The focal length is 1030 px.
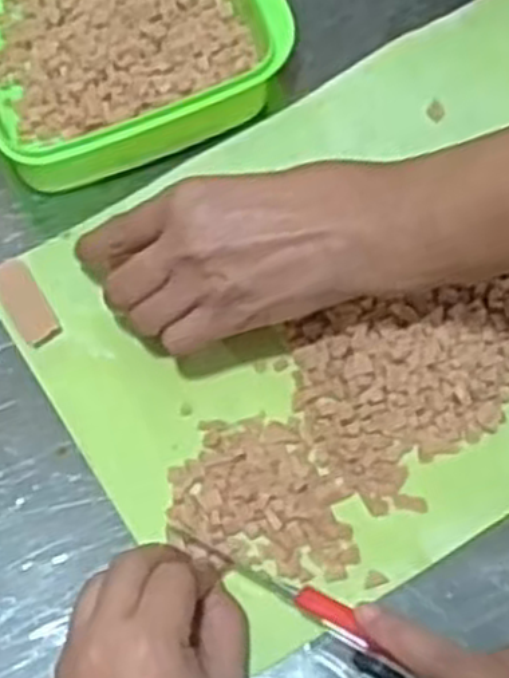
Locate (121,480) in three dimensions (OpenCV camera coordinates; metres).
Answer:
(-0.062, 0.065, 0.472)

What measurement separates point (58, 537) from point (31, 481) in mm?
30

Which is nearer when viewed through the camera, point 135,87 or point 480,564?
point 480,564

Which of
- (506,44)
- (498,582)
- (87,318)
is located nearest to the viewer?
(498,582)

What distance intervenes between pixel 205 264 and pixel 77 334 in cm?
10.0

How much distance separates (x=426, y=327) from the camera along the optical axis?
1.572 ft

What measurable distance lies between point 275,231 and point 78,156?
0.14 metres

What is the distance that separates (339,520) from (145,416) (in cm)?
10.4

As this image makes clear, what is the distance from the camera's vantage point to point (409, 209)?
41.3 centimetres

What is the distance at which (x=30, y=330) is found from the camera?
496mm

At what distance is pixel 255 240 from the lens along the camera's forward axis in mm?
425

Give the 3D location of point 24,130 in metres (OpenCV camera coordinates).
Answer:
(-0.121, -0.109, 0.553)

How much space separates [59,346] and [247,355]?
0.09 meters

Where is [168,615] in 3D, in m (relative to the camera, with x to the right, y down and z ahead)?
(-0.032, 0.103, 0.375)

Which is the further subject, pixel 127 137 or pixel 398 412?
pixel 127 137

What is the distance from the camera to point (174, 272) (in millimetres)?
437

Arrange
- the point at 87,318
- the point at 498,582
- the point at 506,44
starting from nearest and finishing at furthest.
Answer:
the point at 498,582, the point at 87,318, the point at 506,44

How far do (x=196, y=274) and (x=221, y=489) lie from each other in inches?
3.86

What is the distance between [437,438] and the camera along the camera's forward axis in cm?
47.0

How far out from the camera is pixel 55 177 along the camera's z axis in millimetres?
517

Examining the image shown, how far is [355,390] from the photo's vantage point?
18.64 inches

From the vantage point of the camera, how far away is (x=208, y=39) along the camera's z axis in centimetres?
55.5
